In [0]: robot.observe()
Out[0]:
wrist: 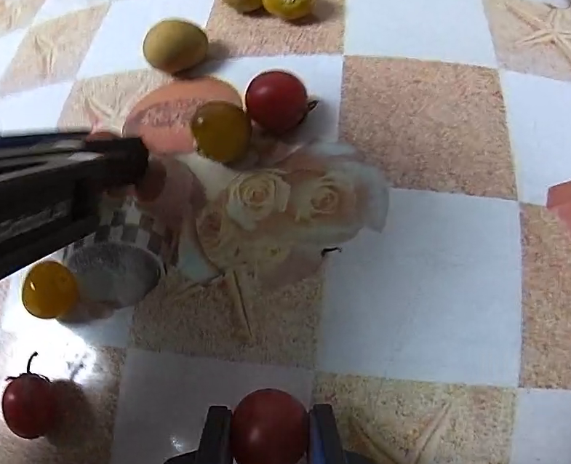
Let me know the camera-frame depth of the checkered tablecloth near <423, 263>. 13.9 cm.
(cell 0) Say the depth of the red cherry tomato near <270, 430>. 9.7 cm.
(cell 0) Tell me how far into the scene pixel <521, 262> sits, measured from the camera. 13.4 cm.
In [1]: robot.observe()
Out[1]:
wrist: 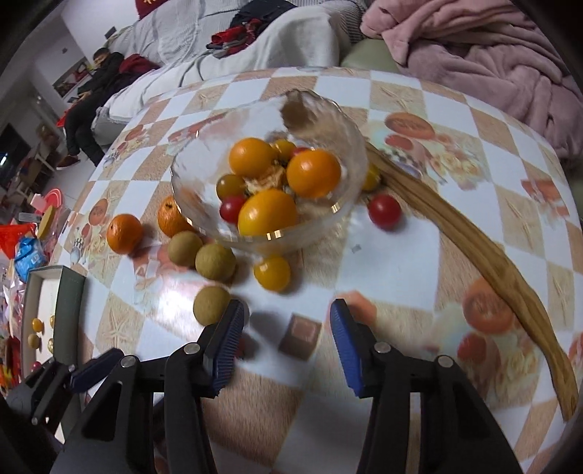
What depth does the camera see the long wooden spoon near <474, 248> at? 11.0 cm.
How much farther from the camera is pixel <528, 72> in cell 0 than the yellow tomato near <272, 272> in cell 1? 3.8 cm.
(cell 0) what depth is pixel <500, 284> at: 13.3 cm.
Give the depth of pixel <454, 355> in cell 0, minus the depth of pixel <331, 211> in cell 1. 2.8 cm.
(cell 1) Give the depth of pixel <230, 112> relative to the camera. 14.6 cm.
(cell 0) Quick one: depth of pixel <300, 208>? 15.3 cm.
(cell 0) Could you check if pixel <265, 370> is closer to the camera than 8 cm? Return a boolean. False
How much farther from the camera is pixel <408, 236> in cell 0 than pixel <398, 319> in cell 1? 2.8 cm.
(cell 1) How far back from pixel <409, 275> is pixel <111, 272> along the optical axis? 5.2 cm.
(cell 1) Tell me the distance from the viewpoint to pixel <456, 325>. 10.4 cm.
